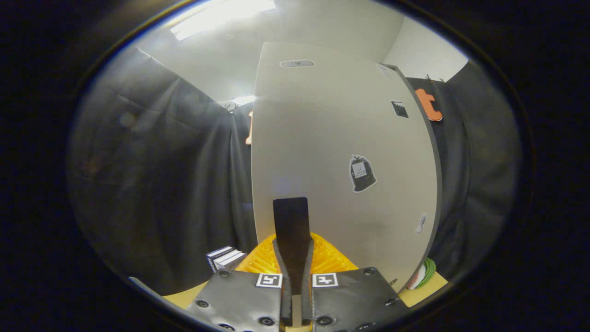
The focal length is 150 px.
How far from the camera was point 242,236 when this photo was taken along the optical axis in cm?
81.6

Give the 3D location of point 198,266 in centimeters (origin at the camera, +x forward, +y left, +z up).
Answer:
(50.7, 53.8, -57.9)

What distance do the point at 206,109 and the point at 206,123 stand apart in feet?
0.367

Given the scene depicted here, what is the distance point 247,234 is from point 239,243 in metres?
0.111

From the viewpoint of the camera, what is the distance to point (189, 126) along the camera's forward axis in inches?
24.74

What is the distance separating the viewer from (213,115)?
849mm

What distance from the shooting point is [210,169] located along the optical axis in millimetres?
797

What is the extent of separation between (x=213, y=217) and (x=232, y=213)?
0.471 feet

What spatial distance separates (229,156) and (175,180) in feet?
1.578

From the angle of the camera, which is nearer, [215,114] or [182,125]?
[182,125]

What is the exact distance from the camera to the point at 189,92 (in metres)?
0.556

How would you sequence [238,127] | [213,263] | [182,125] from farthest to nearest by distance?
1. [238,127]
2. [182,125]
3. [213,263]

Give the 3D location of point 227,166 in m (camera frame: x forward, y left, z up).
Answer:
(0.941, 0.483, 0.041)

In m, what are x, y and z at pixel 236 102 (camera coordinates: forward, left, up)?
(1.161, 0.574, 0.727)

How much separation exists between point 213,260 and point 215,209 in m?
0.390

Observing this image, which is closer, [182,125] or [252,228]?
[182,125]

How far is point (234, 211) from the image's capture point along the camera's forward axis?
0.858 meters

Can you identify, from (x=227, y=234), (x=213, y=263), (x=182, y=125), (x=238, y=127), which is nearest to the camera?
(x=213, y=263)

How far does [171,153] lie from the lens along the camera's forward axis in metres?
0.511

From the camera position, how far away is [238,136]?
102.4 cm

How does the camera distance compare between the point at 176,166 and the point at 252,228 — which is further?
the point at 252,228

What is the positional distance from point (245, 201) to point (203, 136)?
527mm

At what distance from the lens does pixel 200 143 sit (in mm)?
738
